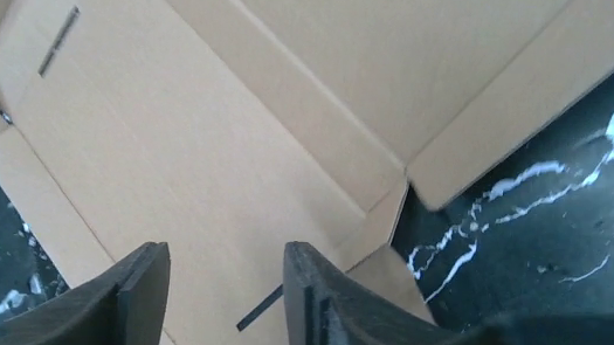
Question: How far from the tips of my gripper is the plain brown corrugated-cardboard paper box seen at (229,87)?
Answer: 0.118 m

